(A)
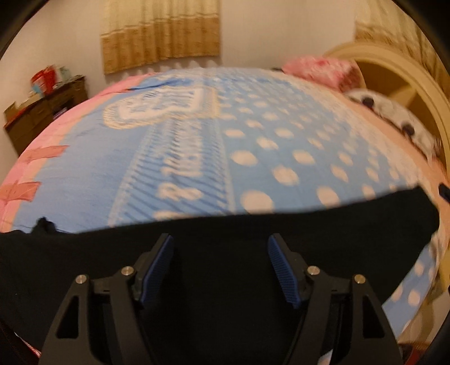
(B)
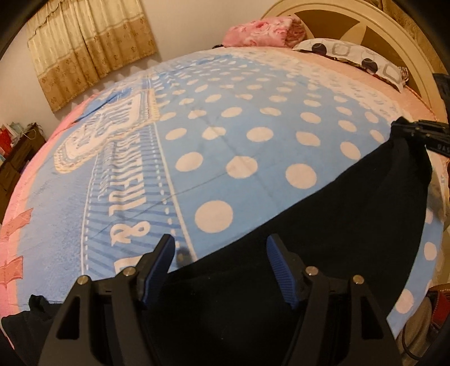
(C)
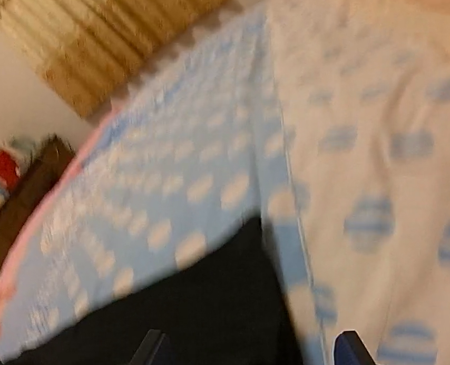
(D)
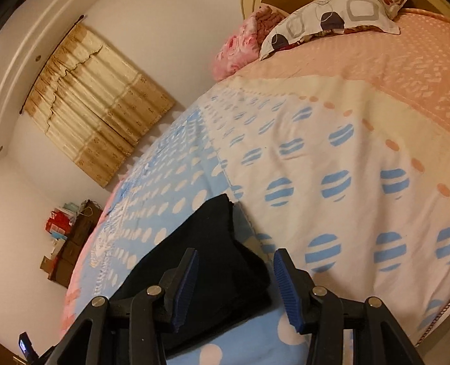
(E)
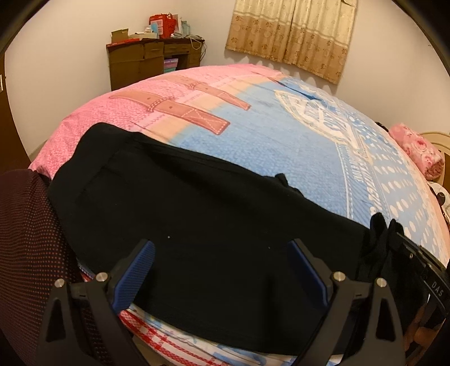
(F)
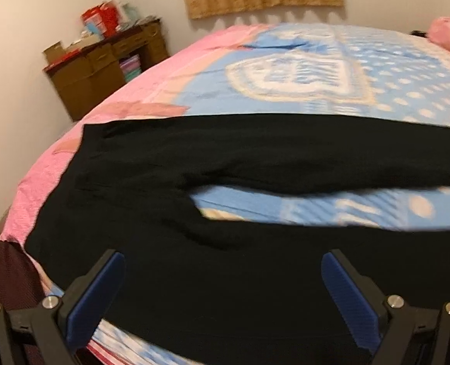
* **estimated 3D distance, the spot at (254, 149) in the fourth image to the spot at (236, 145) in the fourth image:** 5.6 cm.
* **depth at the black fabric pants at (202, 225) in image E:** 14.7 cm.
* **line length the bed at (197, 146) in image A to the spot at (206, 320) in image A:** 22.0 cm.
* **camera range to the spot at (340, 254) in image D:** 11.9 cm.
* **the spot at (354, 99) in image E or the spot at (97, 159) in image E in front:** The spot at (97, 159) in image E.
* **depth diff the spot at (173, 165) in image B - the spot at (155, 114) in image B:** -10.8 cm.
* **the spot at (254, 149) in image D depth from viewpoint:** 25.7 cm.
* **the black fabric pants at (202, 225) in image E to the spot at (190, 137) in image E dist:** 13.9 cm.
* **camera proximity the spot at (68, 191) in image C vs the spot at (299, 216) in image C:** The spot at (299, 216) in image C.
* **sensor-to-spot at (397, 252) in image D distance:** 9.3 cm.
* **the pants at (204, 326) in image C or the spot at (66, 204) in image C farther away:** The spot at (66, 204) in image C.
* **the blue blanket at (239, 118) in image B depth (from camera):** 22.9 cm.
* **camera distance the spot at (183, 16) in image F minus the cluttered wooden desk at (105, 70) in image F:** 46.8 cm.
